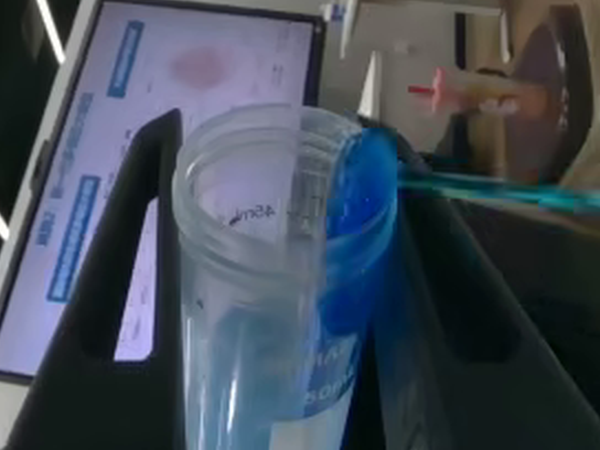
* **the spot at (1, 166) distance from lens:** 509.0 cm
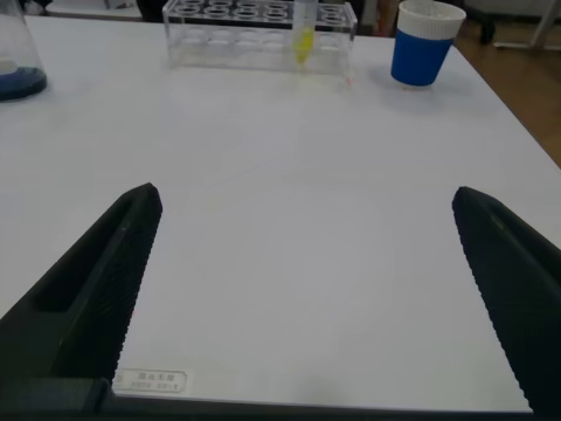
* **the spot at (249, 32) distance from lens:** 61.0 cm
